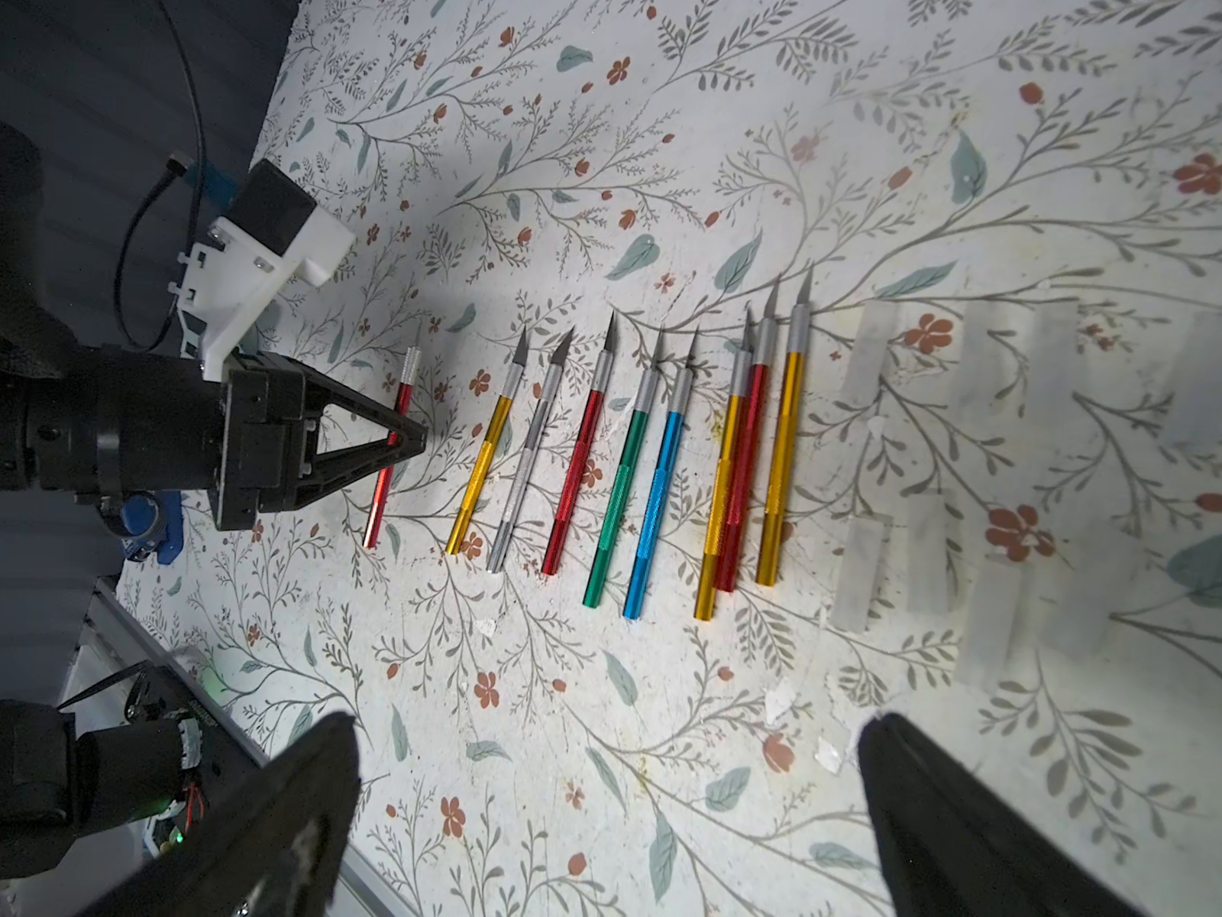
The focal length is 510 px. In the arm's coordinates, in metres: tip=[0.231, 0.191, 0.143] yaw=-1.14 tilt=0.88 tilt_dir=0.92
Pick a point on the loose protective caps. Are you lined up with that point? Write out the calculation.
Loose protective caps: pixel (855, 572)
Spot straight below the gripper: (784, 674)
Error right in the picture ≈ 0.031 m
Error up in the picture ≈ 0.036 m
Picture right, in the arm's axes = (cos(yaw), sin(yaw)) = (cos(-1.14), sin(-1.14)) = (0.418, -0.909)
Picture up, in the arm's axes = (-sin(yaw), cos(yaw)) = (0.909, 0.418)
Move = error right × picture right + error up × picture up = 0.031 × (0.418, -0.909) + 0.036 × (0.909, 0.418) = (0.046, -0.013) m
Goal = tip + move = (0.231, 0.191) + (0.046, -0.013) = (0.277, 0.178) m
Distance to move = √(0.046² + (-0.013)²) = 0.048 m
Lined up (within 0.02 m)? 0.048 ≥ 0.02, so no
